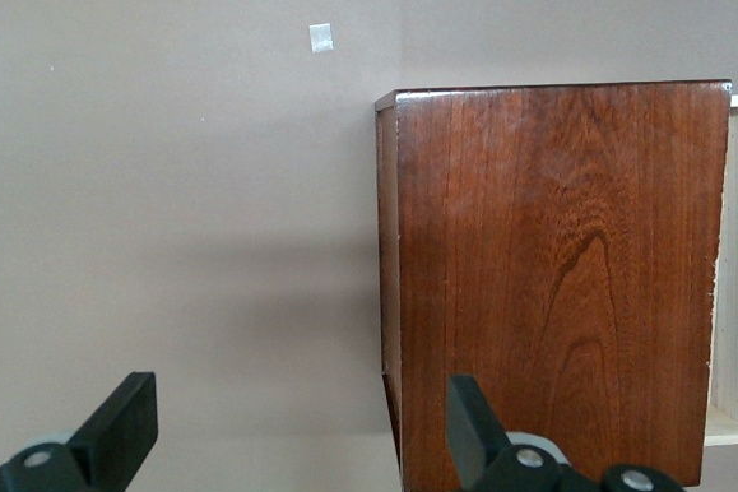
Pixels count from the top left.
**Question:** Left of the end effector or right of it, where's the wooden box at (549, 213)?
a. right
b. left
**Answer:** a

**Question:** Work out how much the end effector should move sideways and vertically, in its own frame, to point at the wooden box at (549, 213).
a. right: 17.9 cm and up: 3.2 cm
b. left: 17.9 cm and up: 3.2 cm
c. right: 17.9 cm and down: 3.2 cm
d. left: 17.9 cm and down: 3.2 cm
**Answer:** a

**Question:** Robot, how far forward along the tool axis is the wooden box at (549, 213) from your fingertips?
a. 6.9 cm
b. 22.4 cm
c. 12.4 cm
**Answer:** b

